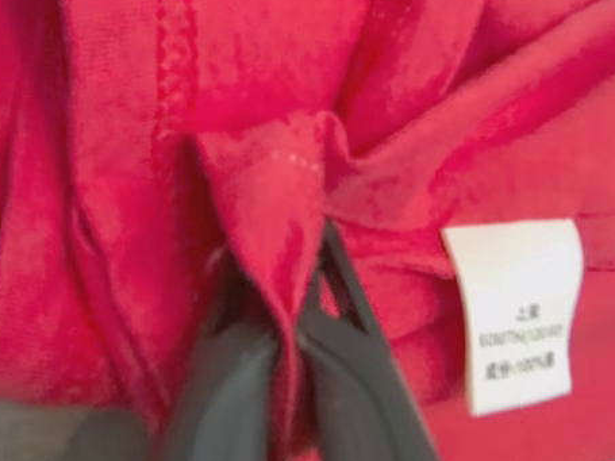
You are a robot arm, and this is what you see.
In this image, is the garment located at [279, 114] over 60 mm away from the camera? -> yes
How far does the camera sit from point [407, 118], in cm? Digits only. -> 10.5
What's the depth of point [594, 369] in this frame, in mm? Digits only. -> 160
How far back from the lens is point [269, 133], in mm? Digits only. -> 90
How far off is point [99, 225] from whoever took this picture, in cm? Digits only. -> 8.1
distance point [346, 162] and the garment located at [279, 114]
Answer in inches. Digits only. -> 0.5
